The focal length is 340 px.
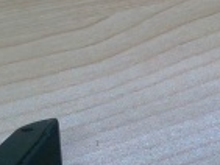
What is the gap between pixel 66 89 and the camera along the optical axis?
125 millimetres

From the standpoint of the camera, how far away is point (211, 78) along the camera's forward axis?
0.402ft

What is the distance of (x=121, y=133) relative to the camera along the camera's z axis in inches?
4.44

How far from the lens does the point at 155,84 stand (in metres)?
0.12

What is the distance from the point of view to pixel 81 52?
135 millimetres

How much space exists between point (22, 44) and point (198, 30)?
7.0cm

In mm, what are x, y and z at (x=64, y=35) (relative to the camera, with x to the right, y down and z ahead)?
(-17, -18, 141)

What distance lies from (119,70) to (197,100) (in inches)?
1.22

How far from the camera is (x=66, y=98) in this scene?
0.12 meters

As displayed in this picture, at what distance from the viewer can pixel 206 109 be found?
0.12 meters

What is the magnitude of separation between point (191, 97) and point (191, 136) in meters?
0.01

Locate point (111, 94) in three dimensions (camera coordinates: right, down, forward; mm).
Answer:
(1, 4, 122)

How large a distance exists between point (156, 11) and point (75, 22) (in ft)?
0.11

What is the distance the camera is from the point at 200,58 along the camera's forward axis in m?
0.13

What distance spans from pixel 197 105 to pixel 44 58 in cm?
6.0

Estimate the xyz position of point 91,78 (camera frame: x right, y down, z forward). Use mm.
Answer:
(-6, -1, 127)

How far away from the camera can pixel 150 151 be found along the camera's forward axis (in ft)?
0.35
